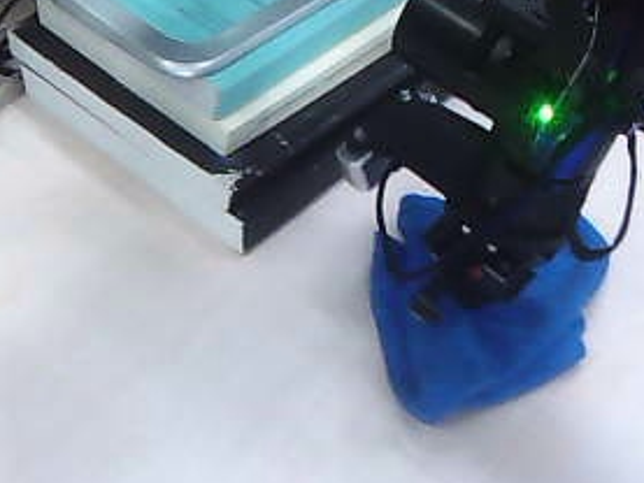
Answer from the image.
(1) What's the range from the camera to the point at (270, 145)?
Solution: 663 mm.
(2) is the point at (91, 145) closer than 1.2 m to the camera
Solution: Yes.
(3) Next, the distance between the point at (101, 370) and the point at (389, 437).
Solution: 165 mm.
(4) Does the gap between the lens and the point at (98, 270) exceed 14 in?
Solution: Yes.
